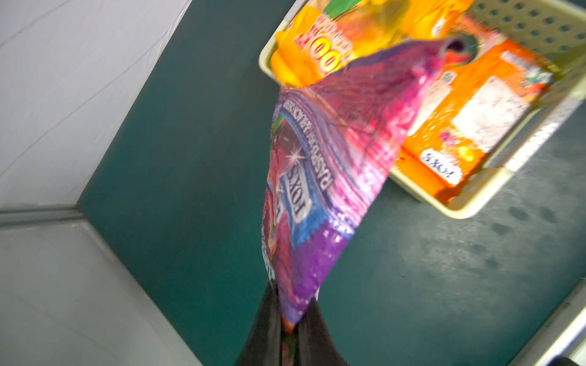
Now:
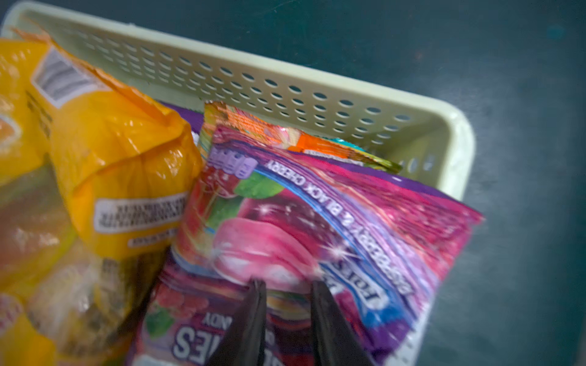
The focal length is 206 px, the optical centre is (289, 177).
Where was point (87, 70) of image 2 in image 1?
out of view
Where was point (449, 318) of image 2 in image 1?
[529, 194]
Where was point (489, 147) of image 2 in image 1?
out of view
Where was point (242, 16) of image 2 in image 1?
out of view
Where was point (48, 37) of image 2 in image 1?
out of view
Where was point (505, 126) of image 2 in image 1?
out of view
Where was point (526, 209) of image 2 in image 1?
out of view
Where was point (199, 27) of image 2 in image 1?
out of view
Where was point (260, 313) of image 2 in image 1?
on the gripper
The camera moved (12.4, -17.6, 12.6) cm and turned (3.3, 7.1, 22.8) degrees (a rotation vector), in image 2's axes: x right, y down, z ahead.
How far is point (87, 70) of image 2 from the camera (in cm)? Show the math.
Same point in image 1: out of view, so can't triangulate
Depth by eye ≈ 9.8 cm
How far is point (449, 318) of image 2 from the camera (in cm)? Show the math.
Same point in image 1: (529, 194)
Lens distortion: small, but non-square pixels can throw off triangulation
Depth by eye ≈ 15.9 cm
